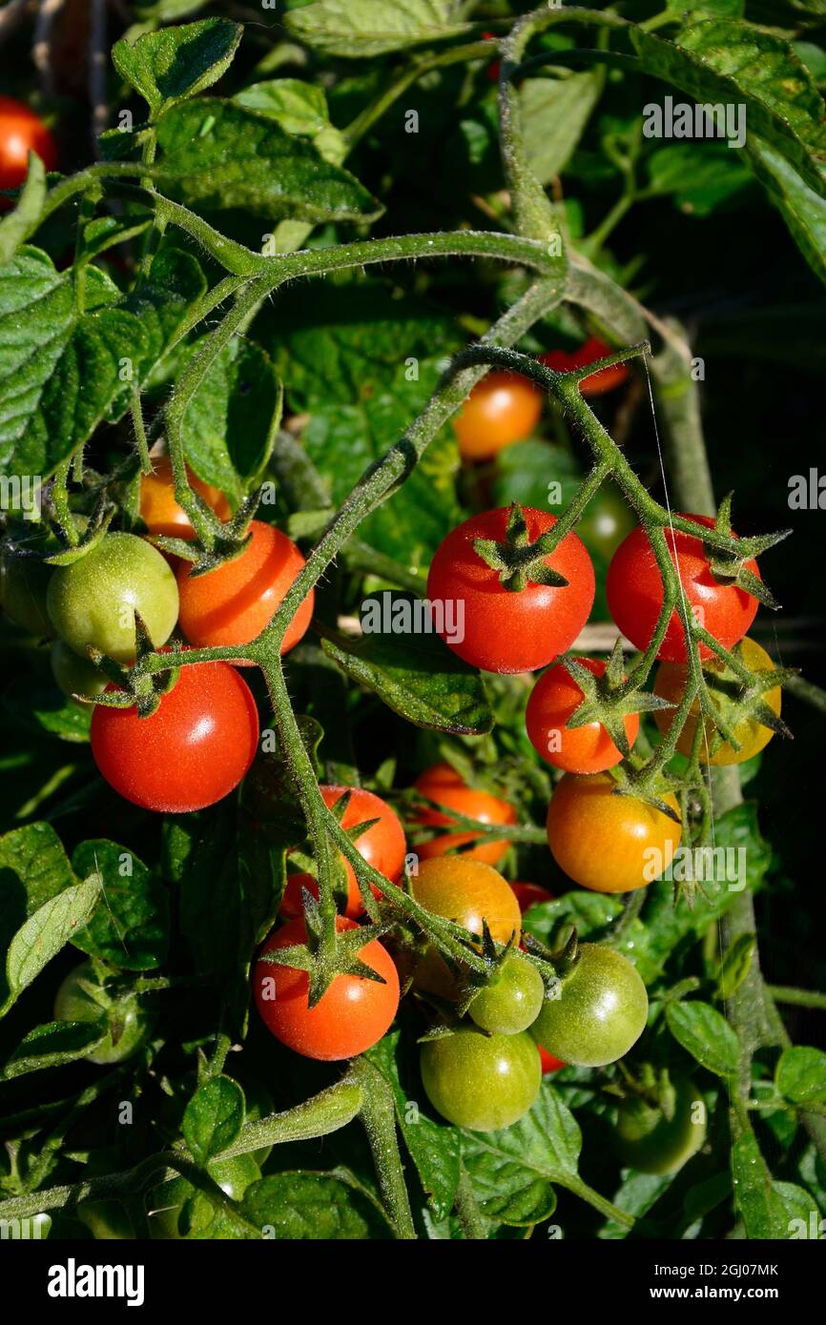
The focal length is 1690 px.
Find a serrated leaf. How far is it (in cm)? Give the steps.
Pixel: (252, 166)
Endpoints: (159, 134), (380, 211)
Size in the image = √((380 - 159)² + (211 - 134)²) = 234 px
Actual size ≈ 4.7 cm
Depth = focal length × actual size / size in the image = 1690 × 4.7 / 234 = 33.9 cm
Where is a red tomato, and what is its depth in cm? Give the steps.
Pixel: (503, 608)
Endpoints: (430, 569), (584, 622)
Size in the image = √((584 - 430)² + (622 - 569)²) = 163 px
Actual size ≈ 3.1 cm
Depth = focal length × actual size / size in the image = 1690 × 3.1 / 163 = 32.1 cm
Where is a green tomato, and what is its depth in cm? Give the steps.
Pixel: (114, 597)
Endpoints: (53, 622), (172, 573)
Size in the image = √((172 - 53)² + (622 - 573)²) = 129 px
Actual size ≈ 2.4 cm
Depth = focal length × actual size / size in the image = 1690 × 2.4 / 129 = 31.4 cm
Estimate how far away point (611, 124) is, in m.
0.461
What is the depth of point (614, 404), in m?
0.509
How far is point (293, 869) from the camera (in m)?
0.343
